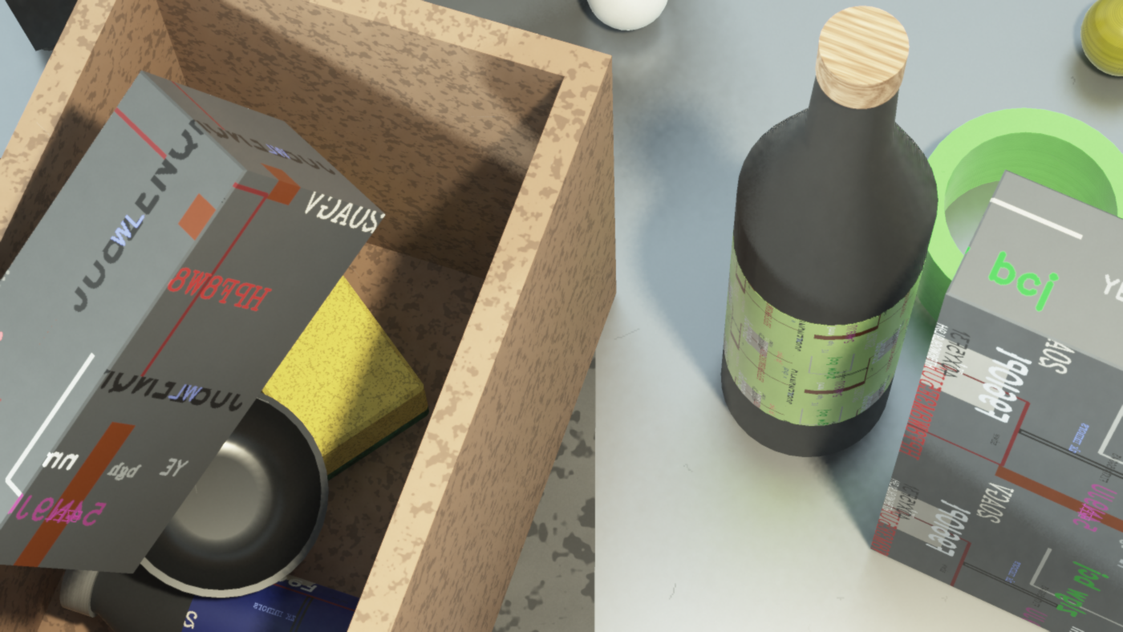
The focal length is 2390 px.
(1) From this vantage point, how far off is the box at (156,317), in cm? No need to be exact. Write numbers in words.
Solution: Seventy-nine centimetres.
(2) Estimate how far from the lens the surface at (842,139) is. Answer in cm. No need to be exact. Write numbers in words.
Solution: Eighty-three centimetres.
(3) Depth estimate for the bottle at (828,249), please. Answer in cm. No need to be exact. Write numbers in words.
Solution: Eighty-eight centimetres.
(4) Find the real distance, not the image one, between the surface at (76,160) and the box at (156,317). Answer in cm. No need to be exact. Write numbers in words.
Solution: Fifteen centimetres.
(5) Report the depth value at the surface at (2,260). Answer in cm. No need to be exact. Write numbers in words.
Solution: Eighty-eight centimetres.
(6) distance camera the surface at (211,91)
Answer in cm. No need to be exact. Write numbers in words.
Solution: One hundred one centimetres.
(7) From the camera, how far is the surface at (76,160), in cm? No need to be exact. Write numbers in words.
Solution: Ninety-two centimetres.
